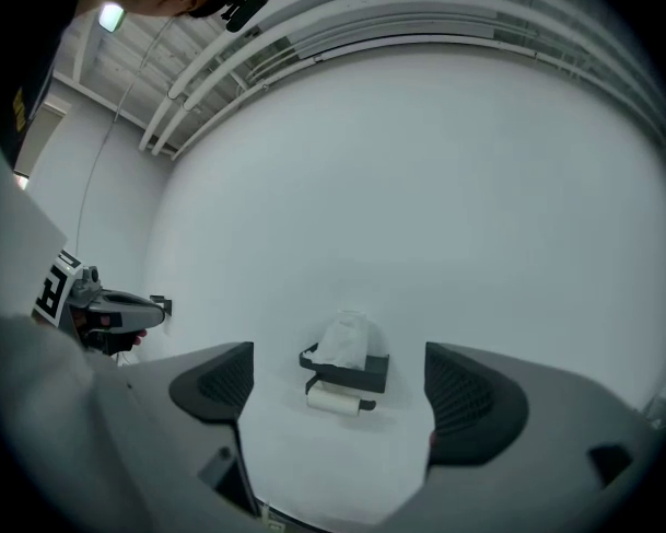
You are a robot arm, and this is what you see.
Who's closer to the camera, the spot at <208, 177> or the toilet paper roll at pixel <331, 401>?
The toilet paper roll at pixel <331, 401>.
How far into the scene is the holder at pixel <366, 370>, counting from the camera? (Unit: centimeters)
Around 25.2 centimeters.
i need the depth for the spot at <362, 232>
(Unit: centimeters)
Around 37.9 centimeters.
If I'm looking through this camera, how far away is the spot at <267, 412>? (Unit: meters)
Around 0.396 meters.
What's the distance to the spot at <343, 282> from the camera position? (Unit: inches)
Around 14.8 inches.
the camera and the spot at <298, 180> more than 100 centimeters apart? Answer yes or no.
No.
